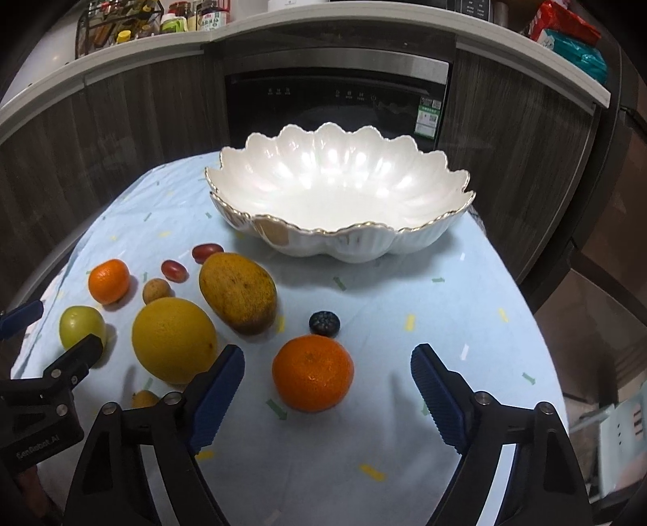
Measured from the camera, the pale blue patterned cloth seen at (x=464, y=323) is 179 mm away.
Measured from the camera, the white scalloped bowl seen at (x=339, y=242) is 162 mm away.
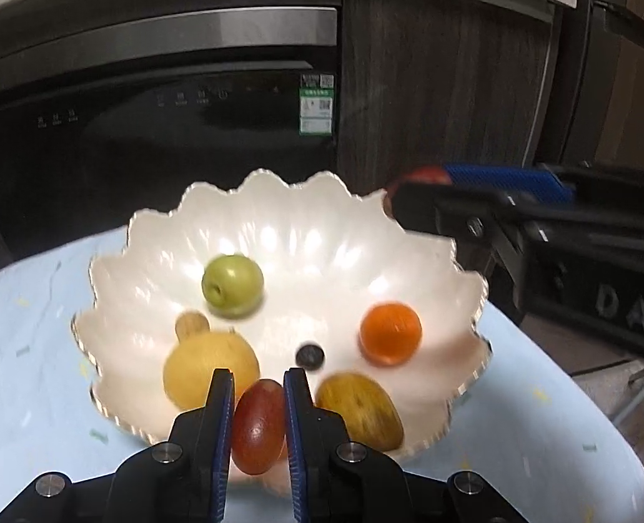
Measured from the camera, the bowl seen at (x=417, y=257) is 316 mm away.
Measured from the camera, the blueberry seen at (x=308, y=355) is 264 mm away.
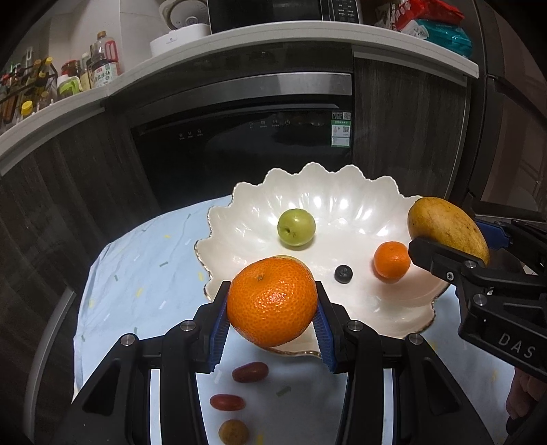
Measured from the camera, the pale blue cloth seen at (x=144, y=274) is 266 mm away.
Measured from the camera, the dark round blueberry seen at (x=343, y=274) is 221 mm away.
